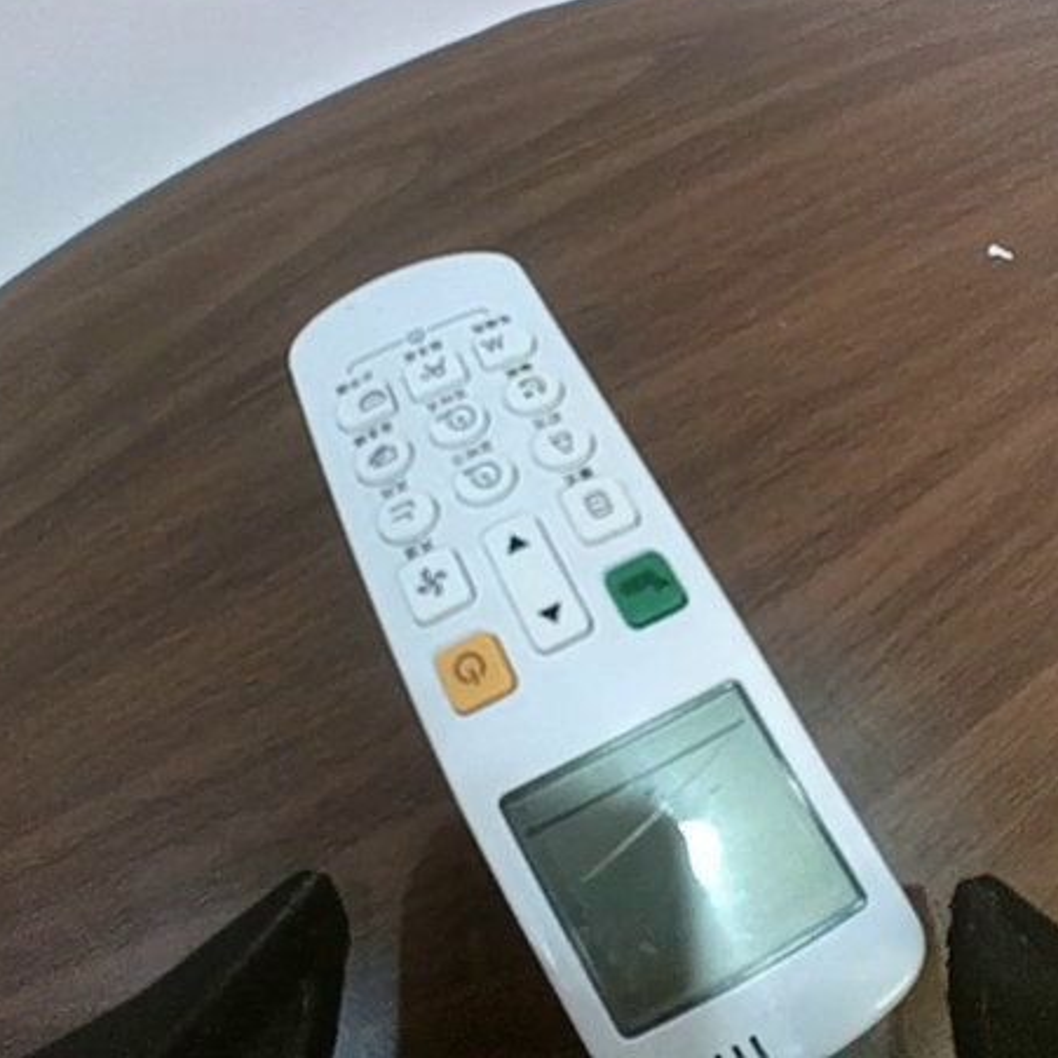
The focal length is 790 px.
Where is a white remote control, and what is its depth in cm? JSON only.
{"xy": [707, 904], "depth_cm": 9.1}
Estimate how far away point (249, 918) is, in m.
0.077
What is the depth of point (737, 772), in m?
0.098
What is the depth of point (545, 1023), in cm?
10.1
